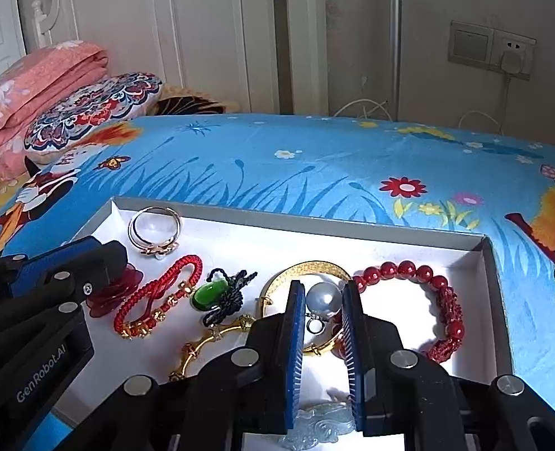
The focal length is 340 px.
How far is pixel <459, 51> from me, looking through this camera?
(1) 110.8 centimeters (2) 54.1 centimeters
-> 2
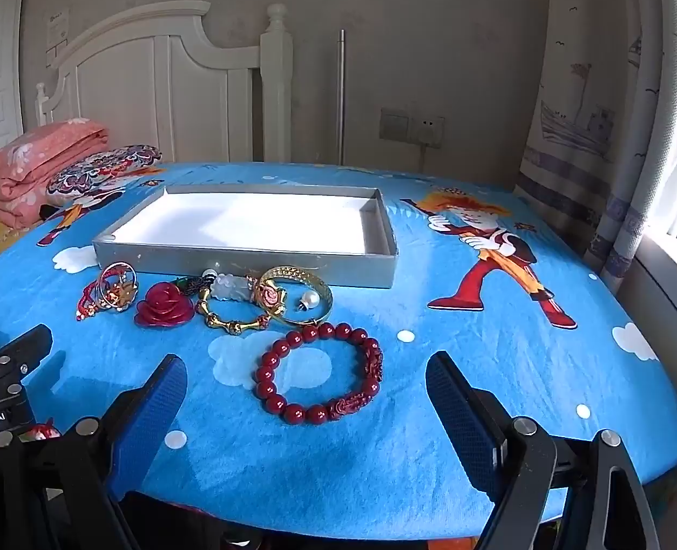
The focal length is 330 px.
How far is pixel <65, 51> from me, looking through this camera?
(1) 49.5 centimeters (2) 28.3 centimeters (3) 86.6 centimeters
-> 3
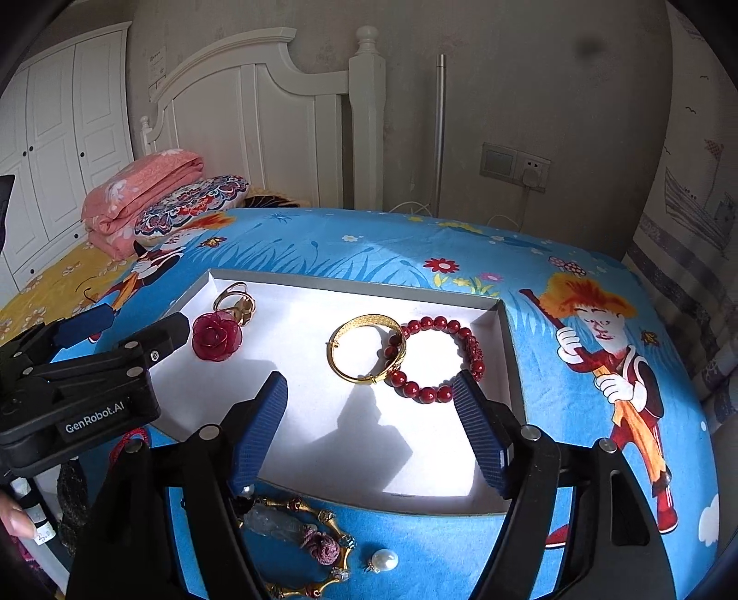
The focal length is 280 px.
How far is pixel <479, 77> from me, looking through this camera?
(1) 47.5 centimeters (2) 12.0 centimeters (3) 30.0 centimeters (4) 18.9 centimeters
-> 1
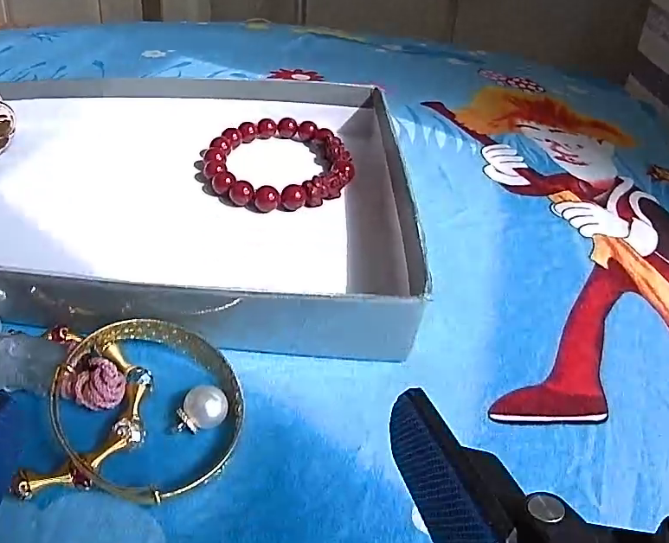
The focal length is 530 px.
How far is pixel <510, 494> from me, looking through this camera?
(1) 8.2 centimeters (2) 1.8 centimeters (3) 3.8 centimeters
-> 1
